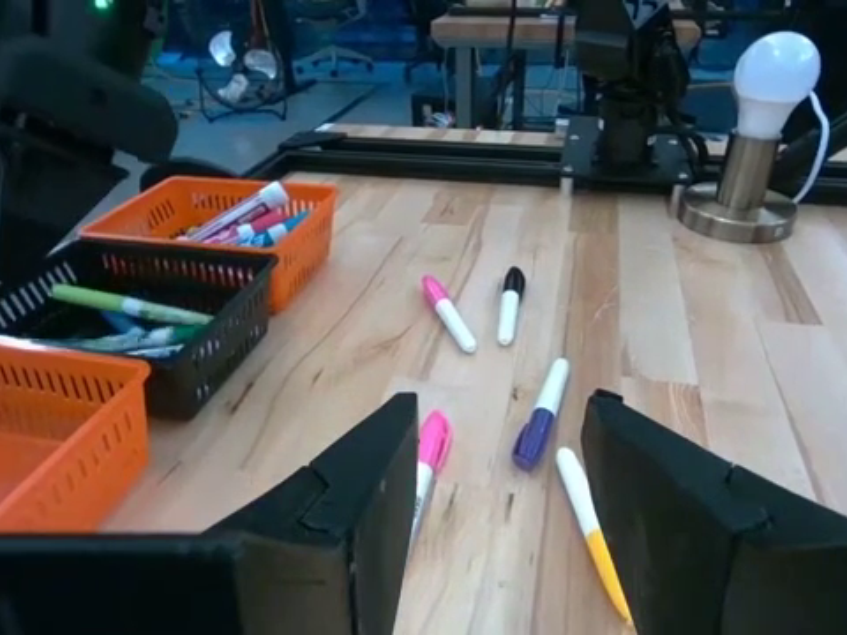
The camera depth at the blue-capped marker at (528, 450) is 28 cm.
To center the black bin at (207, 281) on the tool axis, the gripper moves 17 cm to the left and 5 cm down.
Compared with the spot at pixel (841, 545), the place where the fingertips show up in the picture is higher.
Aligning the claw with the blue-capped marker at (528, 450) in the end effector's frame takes 3 cm to the right and 10 cm down.
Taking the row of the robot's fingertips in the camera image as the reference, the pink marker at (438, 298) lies above it.
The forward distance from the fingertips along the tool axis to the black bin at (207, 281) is 26 cm.
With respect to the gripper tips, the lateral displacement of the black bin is 17 cm to the left.
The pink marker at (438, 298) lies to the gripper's left.
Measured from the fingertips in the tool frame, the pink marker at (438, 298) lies 2 cm to the left, 6 cm down and 28 cm forward.
